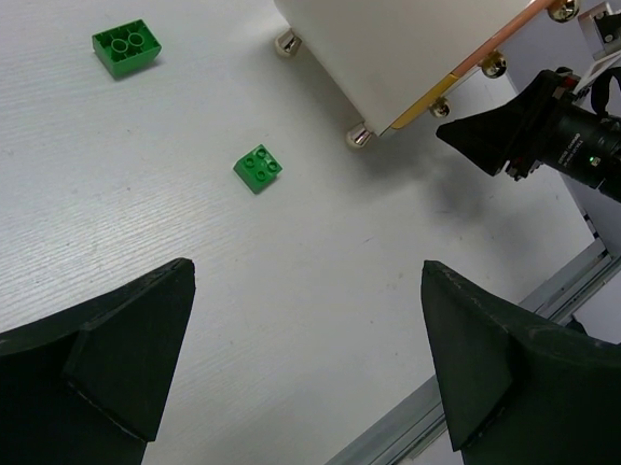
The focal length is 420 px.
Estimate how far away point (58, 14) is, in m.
0.374
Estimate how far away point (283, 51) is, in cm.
45.5
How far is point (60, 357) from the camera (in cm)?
7.4
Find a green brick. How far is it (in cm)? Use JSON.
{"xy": [126, 47], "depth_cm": 36.9}
